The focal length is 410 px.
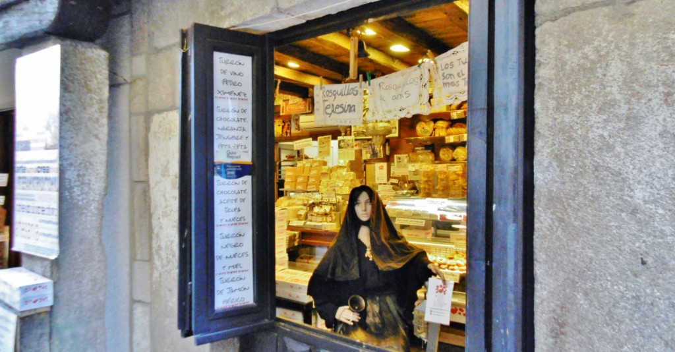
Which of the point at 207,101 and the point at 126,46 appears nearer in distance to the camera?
the point at 207,101

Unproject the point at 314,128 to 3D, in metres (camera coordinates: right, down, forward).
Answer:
(-0.36, -0.75, 6.42)

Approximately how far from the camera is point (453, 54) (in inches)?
111

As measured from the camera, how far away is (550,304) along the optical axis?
1.60 metres

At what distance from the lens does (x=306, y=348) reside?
262 cm

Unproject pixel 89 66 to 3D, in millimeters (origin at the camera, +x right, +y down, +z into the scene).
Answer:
(-1860, -823, 3070)

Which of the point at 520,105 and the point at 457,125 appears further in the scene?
the point at 457,125

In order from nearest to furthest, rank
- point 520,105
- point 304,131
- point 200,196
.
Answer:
point 520,105
point 200,196
point 304,131

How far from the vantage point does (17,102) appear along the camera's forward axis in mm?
3227

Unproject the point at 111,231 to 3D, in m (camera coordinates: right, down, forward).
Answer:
(-1.77, 0.43, 3.22)

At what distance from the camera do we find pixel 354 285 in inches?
119

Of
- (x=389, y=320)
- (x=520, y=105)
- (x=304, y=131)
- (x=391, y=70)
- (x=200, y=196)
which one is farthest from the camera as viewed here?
(x=304, y=131)

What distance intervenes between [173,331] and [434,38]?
11.1 feet

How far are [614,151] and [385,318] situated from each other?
6.24 ft

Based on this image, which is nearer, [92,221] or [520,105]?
[520,105]

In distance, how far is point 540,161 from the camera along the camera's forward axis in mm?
1632

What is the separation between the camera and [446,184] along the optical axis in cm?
529

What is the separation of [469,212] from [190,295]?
5.43ft

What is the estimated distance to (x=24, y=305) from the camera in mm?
2748

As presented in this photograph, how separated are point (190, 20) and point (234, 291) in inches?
75.6

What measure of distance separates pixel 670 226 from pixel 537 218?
0.41m

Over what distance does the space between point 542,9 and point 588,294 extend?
1.11m

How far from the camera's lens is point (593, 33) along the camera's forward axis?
4.99ft
